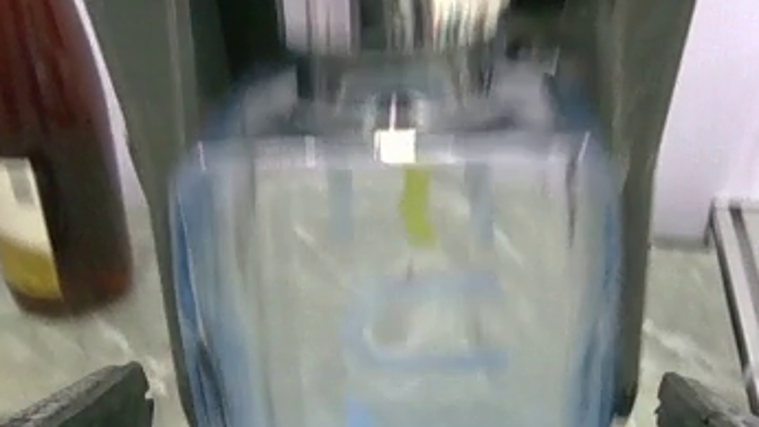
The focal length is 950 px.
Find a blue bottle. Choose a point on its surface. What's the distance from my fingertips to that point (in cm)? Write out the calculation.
Where the fingertips would meet: at (400, 393), depth ≈ 14.9 cm
Blue bottle: at (399, 181), depth ≈ 11.8 cm
Ahead = object depth − fingertip depth = 11.8 − 14.9 = -3.1 cm
Right of the fingertips ≈ 0.1 cm
Down from the fingertips ≈ -3.0 cm
Total distance = √(ahead² + right² + down²) = √((-3.1)² + 0.1² + (-3.0)²) = 4.3 cm
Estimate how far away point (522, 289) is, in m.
0.125
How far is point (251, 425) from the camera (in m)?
0.133
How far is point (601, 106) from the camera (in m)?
0.148
